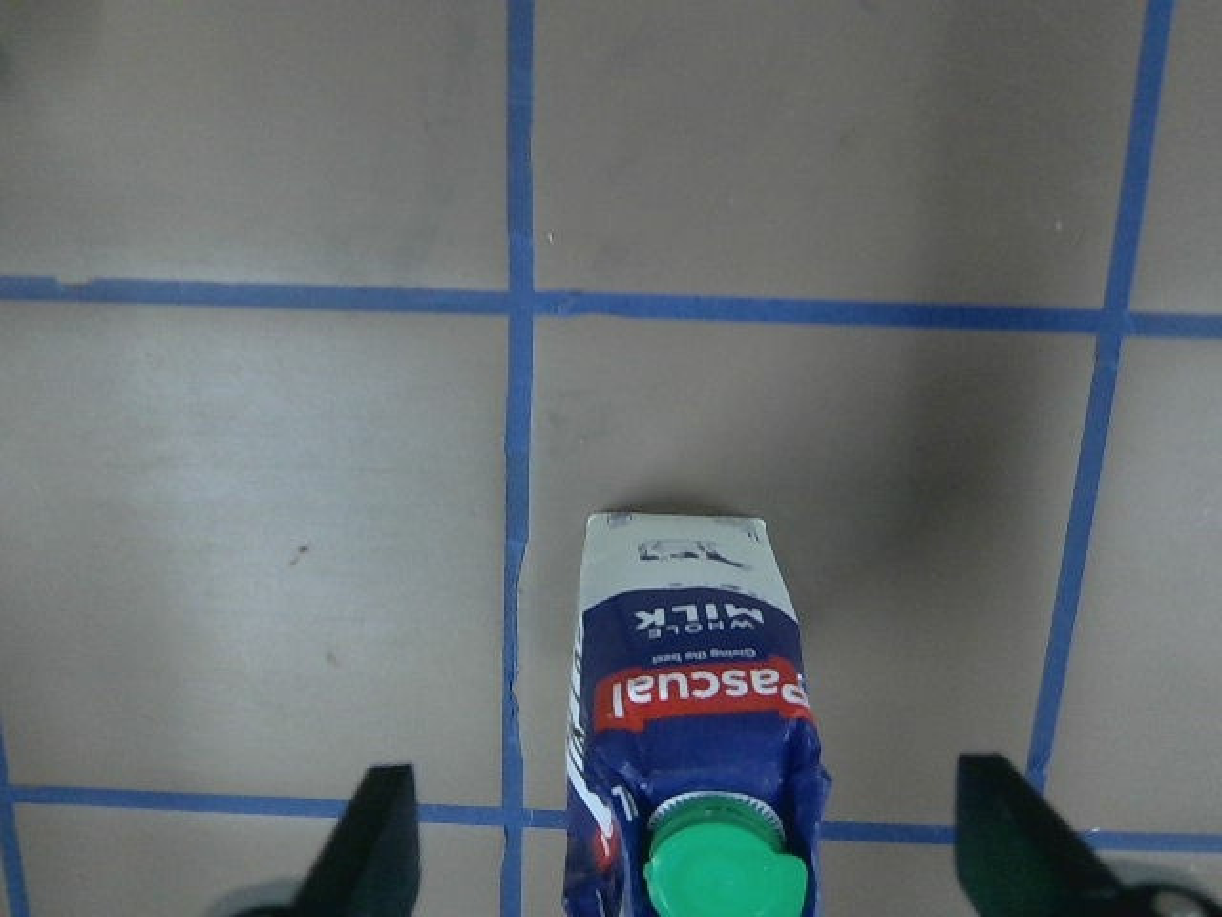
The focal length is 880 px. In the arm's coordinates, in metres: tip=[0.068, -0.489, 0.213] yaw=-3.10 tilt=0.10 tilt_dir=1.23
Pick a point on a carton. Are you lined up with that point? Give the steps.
Carton: at (692, 700)
Going straight down, the gripper lands at: (670, 601)
Offset right in the picture: about 0.005 m
Offset up in the picture: about -0.010 m
Picture right, in the arm's axes = (cos(yaw), sin(yaw)) = (cos(-3.10), sin(-3.10)) = (-0.999, -0.042)
Picture up, in the arm's axes = (-sin(yaw), cos(yaw)) = (0.042, -0.999)
Move = offset right * picture right + offset up * picture up = 0.005 * (-0.999, -0.042) + (-0.010) * (0.042, -0.999) = (-0.005, 0.010) m
Goal = tip + move = (0.068, -0.489) + (-0.005, 0.010) = (0.063, -0.479) m
Length of the move = sqrt((-0.005)^2 + 0.010^2) = 0.011 m
Lined up (within 0.02 m)? 0.011 < 0.02, so yes
